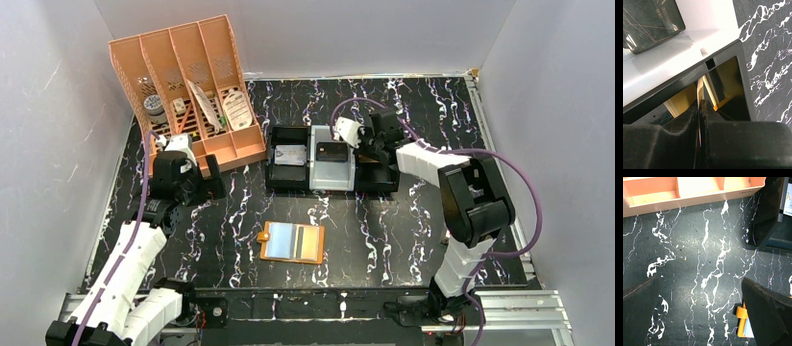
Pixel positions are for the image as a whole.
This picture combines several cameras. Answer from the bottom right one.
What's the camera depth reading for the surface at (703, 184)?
about 9.7 inches
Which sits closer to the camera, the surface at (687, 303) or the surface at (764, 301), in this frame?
the surface at (764, 301)
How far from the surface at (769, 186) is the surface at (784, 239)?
about 4.7 inches
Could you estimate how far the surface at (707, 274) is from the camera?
about 11.2 inches
